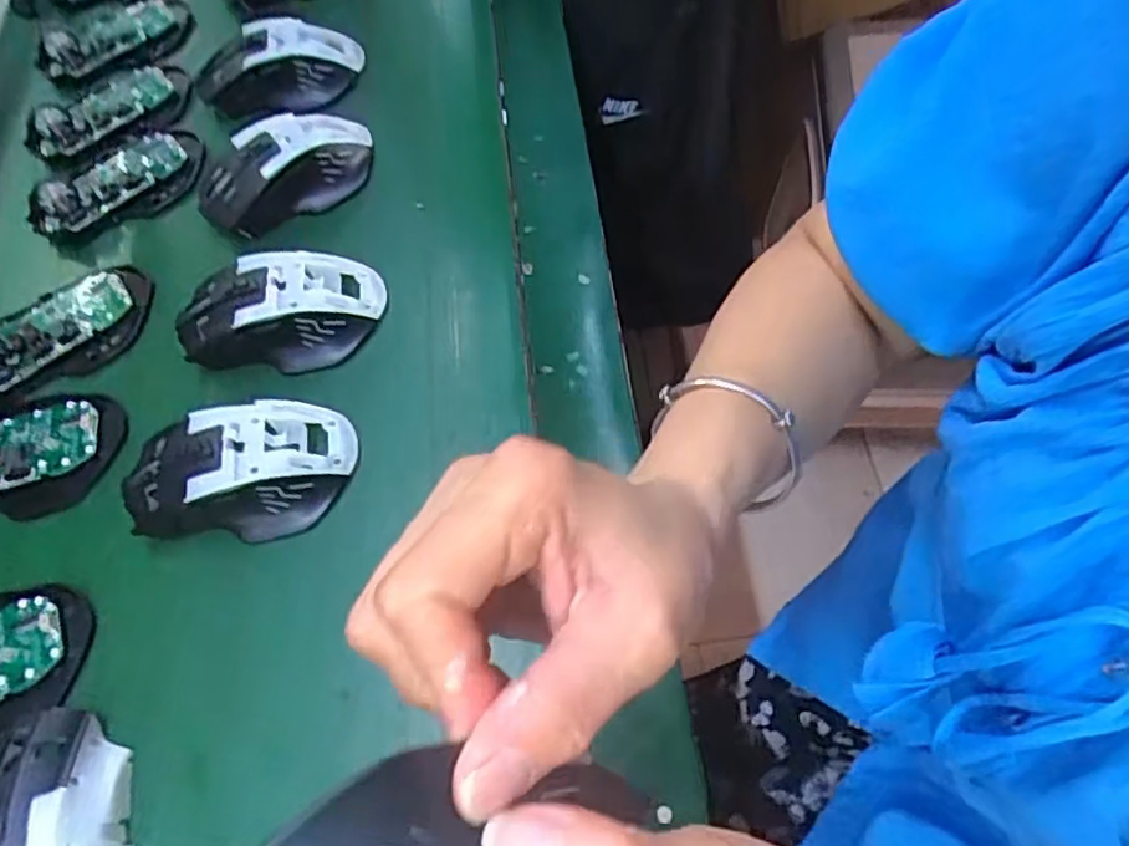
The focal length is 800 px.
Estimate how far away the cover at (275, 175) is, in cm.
50.8
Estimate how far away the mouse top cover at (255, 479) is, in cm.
40.5
